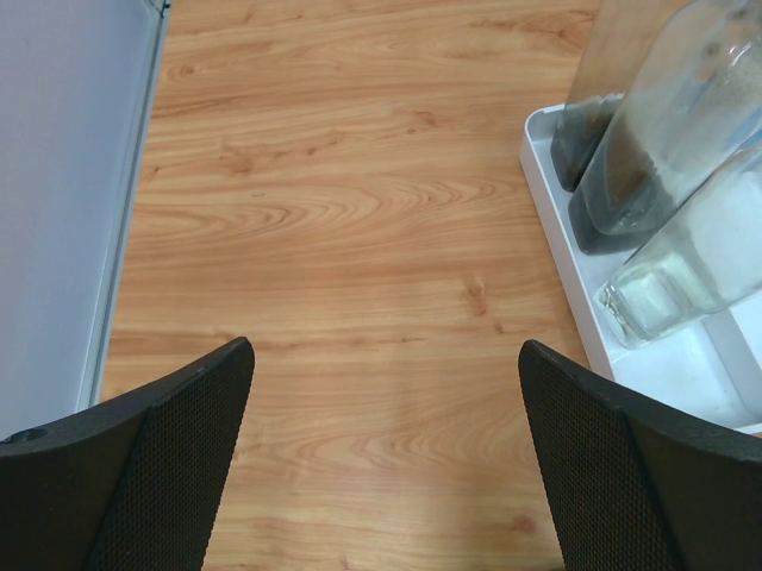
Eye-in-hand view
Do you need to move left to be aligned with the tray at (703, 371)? no
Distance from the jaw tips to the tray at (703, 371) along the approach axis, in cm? Around 9.3 centimeters to go.
